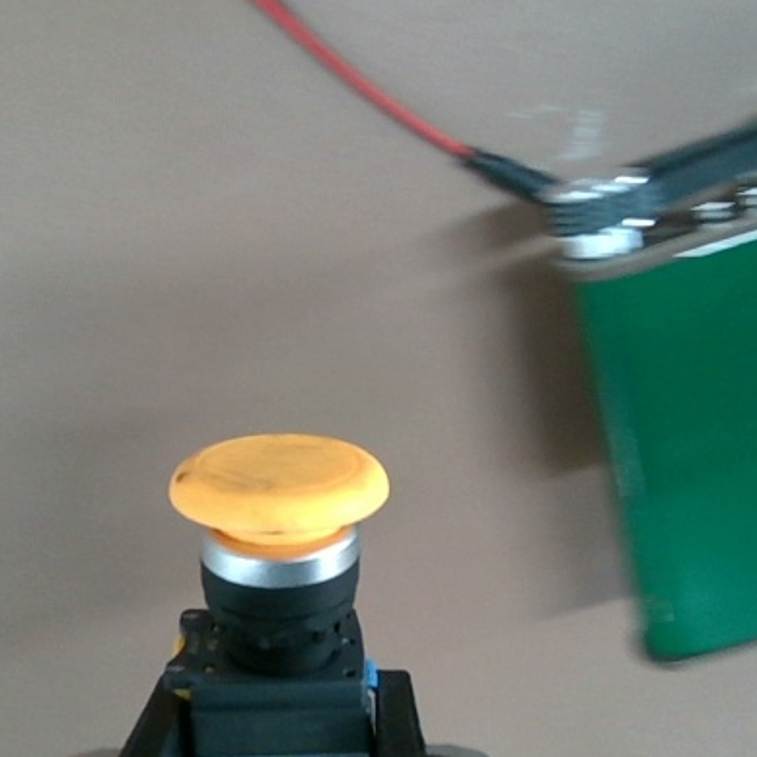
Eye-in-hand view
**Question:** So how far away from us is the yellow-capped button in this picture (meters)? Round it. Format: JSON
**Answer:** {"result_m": 0.13}

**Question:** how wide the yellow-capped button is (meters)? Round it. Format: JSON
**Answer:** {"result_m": 0.04}

